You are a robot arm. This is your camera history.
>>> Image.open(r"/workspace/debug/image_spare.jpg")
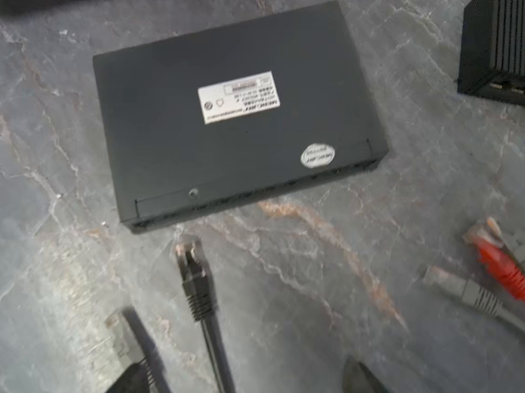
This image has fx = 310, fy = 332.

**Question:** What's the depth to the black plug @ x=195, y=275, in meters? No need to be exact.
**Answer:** about 0.17 m

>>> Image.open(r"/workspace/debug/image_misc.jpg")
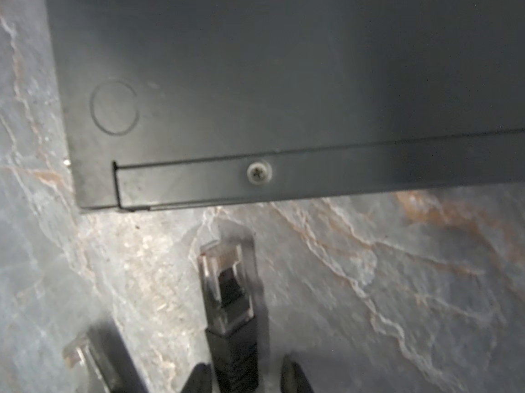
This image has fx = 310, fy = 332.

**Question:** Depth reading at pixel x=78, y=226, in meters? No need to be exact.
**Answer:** about 0.09 m

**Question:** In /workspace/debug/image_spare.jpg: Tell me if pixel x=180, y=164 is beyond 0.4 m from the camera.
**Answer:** no

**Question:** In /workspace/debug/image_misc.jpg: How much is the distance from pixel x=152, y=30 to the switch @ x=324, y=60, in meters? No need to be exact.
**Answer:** about 0.04 m

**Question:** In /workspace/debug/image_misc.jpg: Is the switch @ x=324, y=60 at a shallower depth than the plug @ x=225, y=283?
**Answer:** yes

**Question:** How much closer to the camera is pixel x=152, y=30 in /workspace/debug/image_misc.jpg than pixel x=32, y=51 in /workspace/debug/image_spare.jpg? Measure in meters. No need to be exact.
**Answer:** 0.14 m

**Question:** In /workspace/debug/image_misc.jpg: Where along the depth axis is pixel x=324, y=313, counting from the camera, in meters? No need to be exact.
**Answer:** about 0.09 m

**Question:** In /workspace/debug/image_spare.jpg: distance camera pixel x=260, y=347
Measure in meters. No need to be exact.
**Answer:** about 0.18 m

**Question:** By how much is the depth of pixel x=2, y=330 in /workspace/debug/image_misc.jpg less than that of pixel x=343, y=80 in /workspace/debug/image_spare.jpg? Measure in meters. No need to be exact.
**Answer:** 0.09 m

